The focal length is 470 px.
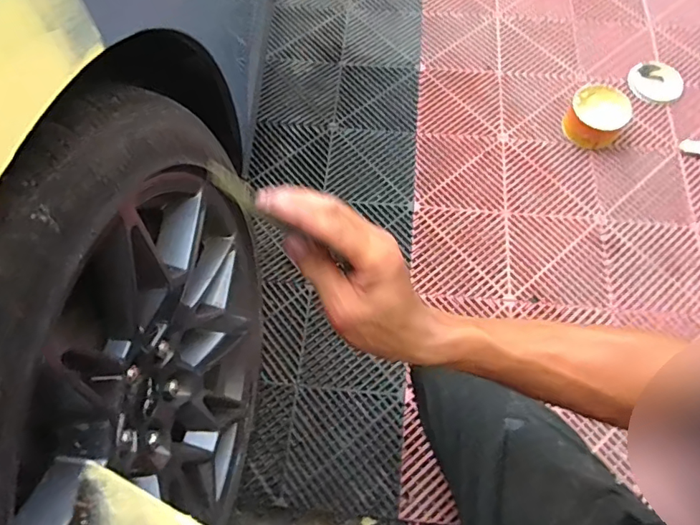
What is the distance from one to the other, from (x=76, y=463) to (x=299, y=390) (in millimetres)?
504

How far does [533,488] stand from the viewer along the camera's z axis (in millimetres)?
534

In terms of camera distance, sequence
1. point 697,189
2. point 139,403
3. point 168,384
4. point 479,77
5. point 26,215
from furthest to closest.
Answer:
point 479,77
point 697,189
point 168,384
point 139,403
point 26,215

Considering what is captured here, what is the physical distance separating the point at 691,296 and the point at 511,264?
1.180ft

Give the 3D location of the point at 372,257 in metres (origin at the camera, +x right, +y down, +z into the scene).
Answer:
(0.016, -0.004, 0.321)

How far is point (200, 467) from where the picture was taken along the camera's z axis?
64.3 centimetres

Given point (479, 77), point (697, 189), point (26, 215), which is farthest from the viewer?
point (479, 77)

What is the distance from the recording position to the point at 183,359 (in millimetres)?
622

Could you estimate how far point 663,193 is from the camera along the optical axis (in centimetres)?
100.1

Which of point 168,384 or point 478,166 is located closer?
point 168,384

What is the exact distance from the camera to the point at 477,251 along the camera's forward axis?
96.5 cm

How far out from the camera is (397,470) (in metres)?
0.812

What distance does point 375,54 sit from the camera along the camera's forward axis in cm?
119.4

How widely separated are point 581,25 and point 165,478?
4.577 ft

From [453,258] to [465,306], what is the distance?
0.349 ft

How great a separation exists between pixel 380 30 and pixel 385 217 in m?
0.560

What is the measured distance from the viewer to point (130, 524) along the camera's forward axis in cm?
25.8

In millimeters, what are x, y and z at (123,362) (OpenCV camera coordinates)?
(-220, 97, 461)

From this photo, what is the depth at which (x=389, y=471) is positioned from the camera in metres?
0.812

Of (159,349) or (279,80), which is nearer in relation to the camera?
(159,349)

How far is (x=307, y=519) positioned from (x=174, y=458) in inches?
12.32

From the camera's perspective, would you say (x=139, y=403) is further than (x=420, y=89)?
No

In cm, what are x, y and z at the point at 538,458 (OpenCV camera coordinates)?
(22.4, 23.2, 55.2)
